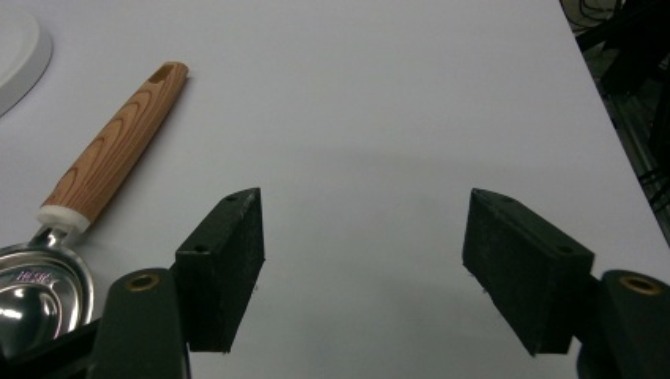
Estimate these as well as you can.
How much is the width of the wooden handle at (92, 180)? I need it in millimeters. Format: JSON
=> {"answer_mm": 20}
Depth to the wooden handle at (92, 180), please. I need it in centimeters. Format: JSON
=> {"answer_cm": 14.8}
